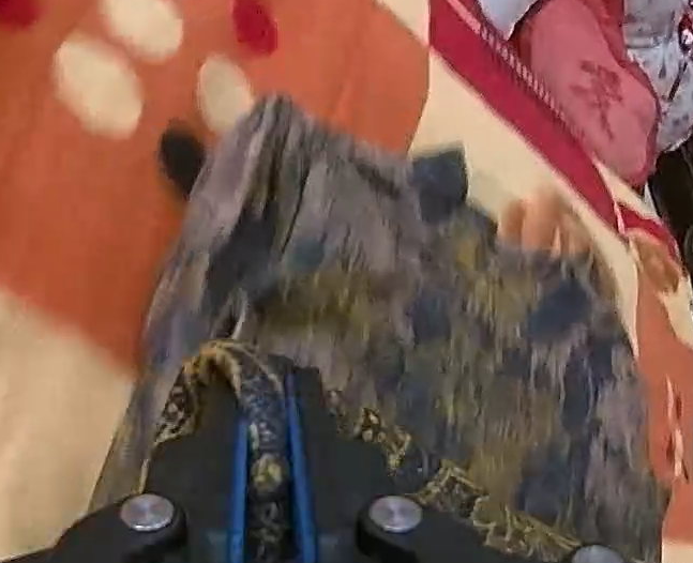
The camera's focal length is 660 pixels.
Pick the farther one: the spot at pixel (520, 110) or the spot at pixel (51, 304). spot at pixel (520, 110)
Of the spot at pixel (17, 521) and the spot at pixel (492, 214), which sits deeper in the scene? spot at pixel (492, 214)
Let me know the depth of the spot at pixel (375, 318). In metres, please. 0.270
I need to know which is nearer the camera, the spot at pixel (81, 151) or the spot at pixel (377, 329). spot at pixel (81, 151)
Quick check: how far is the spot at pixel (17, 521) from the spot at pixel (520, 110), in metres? 0.440
